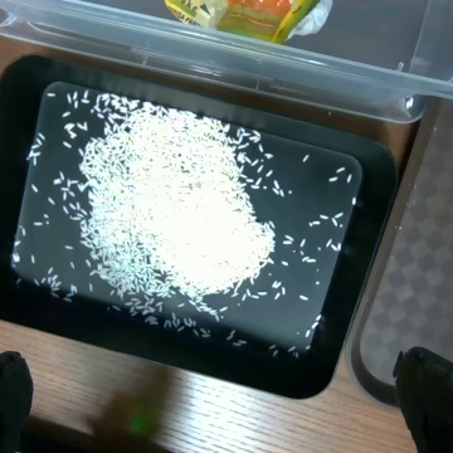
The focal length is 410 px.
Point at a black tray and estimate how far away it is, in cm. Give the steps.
Position in the image: (291, 375)
Edge pixels: (139, 355), (207, 98)
Apparent size = sqrt((207 - 139)^2 + (355 - 98)^2) = 266 px
Physical size: about 19.8 cm
Distance = focal length * physical size / apparent size = 410 * 19.8 / 266 = 30.5 cm
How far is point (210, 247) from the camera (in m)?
0.314
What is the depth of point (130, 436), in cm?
34.6
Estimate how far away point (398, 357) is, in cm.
31.9
